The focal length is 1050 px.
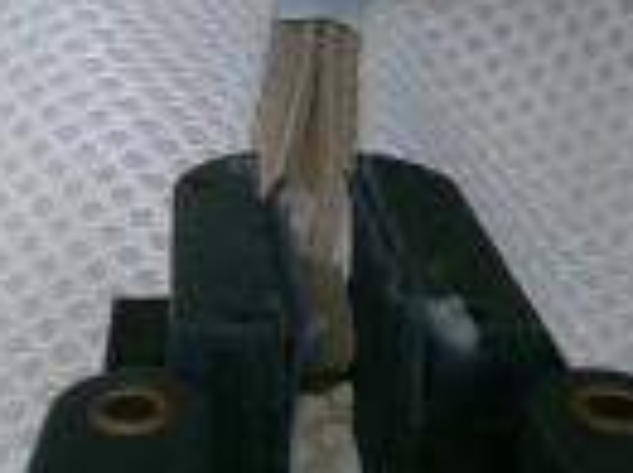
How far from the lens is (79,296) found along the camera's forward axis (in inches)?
5.49

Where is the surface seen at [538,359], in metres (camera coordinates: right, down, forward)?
(0.015, 0.009, 0.076)

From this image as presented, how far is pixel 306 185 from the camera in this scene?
0.443 feet

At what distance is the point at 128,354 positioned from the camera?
3.42 inches

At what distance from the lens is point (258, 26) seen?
0.155 metres

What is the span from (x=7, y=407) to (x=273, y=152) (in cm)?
4.9

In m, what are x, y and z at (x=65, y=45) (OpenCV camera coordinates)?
(-0.037, -0.028, 0.152)

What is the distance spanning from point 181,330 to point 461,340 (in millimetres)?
20

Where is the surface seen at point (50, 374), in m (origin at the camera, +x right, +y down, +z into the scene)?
(-0.035, 0.018, 0.136)

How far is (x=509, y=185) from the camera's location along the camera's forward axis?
0.483ft

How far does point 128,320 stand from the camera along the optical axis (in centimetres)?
9.0

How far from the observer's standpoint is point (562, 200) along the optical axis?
0.147 m

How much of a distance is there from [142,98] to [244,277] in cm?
7.2

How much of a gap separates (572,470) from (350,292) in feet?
0.125

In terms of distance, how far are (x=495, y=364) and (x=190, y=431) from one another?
2.2cm

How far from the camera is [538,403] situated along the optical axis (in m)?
0.072

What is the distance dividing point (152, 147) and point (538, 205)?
5.4 cm

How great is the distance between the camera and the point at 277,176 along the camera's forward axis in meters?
0.137
